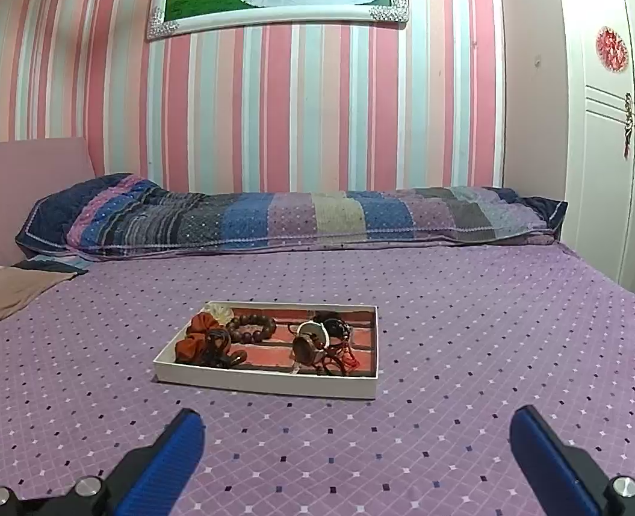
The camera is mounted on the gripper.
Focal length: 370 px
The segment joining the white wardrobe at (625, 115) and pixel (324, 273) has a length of 1.48m.
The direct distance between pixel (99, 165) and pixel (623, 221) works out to 2.71m.
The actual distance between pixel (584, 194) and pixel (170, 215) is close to 1.66m.
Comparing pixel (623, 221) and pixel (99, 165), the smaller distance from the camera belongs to pixel (623, 221).
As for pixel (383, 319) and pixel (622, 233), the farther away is pixel (622, 233).
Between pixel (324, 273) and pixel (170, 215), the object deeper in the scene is pixel (170, 215).
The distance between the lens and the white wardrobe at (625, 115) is 1.11m.
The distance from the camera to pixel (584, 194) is 1.23m.
